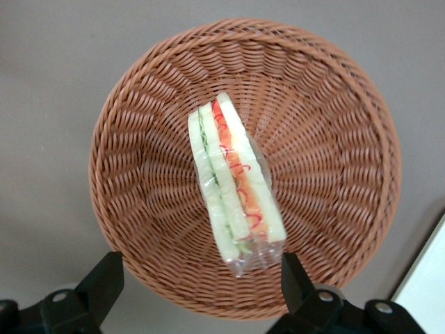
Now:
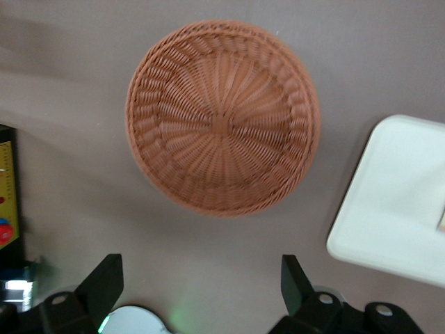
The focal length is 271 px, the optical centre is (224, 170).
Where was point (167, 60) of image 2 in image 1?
[177, 70]
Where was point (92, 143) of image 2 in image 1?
[28, 175]
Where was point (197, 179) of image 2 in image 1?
[187, 252]
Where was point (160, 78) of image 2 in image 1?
[159, 95]
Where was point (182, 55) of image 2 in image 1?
[200, 67]
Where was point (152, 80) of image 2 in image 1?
[146, 96]
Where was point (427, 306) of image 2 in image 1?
out of view
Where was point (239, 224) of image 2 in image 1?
[237, 320]
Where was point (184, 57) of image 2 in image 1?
[202, 71]
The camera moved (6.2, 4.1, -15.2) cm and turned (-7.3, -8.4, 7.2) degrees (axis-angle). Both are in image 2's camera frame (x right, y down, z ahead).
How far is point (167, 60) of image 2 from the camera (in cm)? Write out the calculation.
Same point in image 1: (177, 70)
Lens distortion: small
Corrected for the turn = (177, 70) rotated by (7.3, 8.4, -7.2) degrees = (201, 36)
Parallax in x = 201 - 167 = 34 px
Pixels from centre = 201 - 224 = -23 px
Depth = (focal length × move right - pixels from centre × move ahead) / parallax = (271 × 6.2 - (-23) × (-15.2)) / 34 = (1680.2 - 349.6) / 34 = 1330.6 / 34 = 39.1 cm
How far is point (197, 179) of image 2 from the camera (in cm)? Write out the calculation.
Same point in image 1: (187, 252)
Lens distortion: small
Corrected for the turn = (187, 252) rotated by (7.3, 8.4, -7.2) degrees = (235, 217)
Parallax in x = 235 - 197 = 38 px
Pixels from centre = 235 - 224 = 11 px
Depth = (focal length × move right - pixels from centre × move ahead) / parallax = (271 × 6.2 - 11 × (-15.2)) / 38 = (1680.2 - (-167.2)) / 38 = 1847.4 / 38 = 48.6 cm
